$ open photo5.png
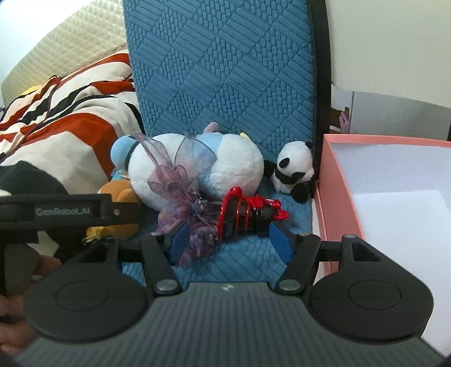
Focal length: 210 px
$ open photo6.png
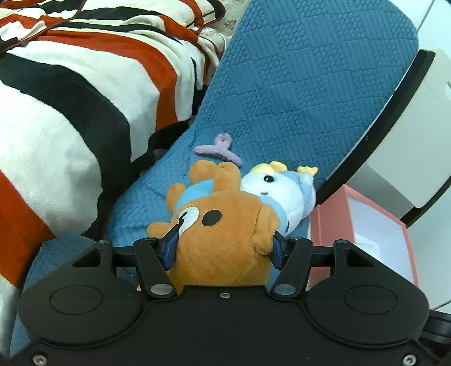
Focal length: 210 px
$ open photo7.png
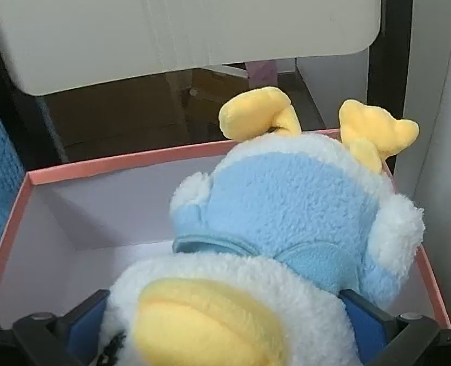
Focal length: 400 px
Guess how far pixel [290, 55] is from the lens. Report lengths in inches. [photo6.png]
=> 14.6
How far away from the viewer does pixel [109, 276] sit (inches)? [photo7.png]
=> 14.1
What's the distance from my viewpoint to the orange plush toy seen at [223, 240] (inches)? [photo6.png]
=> 4.8
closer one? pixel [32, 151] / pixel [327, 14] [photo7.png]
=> pixel [327, 14]
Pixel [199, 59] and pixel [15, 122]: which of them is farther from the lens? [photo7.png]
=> pixel [15, 122]
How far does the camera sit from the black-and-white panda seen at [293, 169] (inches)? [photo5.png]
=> 11.5
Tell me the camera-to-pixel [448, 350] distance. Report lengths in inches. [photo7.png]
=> 2.9
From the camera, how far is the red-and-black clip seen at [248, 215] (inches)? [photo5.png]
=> 10.5
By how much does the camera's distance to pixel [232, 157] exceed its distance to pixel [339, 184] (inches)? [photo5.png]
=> 2.5
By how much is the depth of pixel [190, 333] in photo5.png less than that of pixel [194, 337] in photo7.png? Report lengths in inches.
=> 1.8
